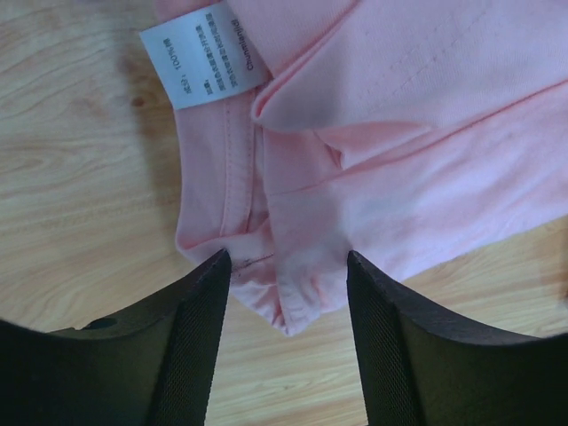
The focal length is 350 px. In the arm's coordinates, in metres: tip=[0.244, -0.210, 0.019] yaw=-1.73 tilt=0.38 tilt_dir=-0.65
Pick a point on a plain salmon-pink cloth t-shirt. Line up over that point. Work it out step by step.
Plain salmon-pink cloth t-shirt: pixel (403, 138)
Where the gripper would land: (287, 263)
Offset right in the image ~ 0.039 m
Offset up in the image ~ 0.056 m
Image right, in the arm's axes = (cos(yaw), sin(yaw)) = (cos(-1.73), sin(-1.73)) = (-0.159, -0.987)
Image up, in the arm's axes = (-sin(yaw), cos(yaw)) = (0.987, -0.159)
Move = offset right * image right + offset up * image up = 0.039 * (-0.159, -0.987) + 0.056 * (0.987, -0.159) = (0.049, -0.047) m
Goal = tip + move = (0.244, -0.210) + (0.049, -0.047) = (0.293, -0.257) m
Distance to move = sqrt(0.049**2 + (-0.047)**2) = 0.068 m
Lined up before the move (within 0.02 m)? 0.068 >= 0.02, so no
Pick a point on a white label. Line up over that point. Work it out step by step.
White label: pixel (206, 61)
Where the gripper would land: (287, 263)
Offset right in the image ~ -0.025 m
Offset up in the image ~ 0.080 m
Image right, in the arm's axes = (cos(yaw), sin(yaw)) = (cos(-1.73), sin(-1.73)) = (-0.159, -0.987)
Image up, in the arm's axes = (-sin(yaw), cos(yaw)) = (0.987, -0.159)
Move = offset right * image right + offset up * image up = -0.025 * (-0.159, -0.987) + 0.080 * (0.987, -0.159) = (0.083, 0.012) m
Goal = tip + move = (0.244, -0.210) + (0.083, 0.012) = (0.327, -0.198) m
Distance to move = sqrt(0.083**2 + 0.012**2) = 0.084 m
Lined up before the move (within 0.02 m)? 0.084 >= 0.02, so no
